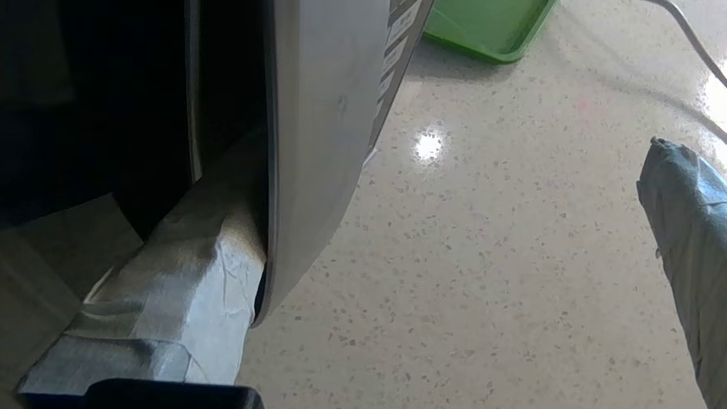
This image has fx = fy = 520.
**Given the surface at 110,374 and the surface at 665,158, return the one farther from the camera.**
the surface at 665,158

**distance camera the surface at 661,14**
about 17.3 in

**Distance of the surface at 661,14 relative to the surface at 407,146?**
about 12.2 in

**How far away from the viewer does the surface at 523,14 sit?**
about 15.0 in

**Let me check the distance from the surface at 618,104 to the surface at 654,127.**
about 1.4 in

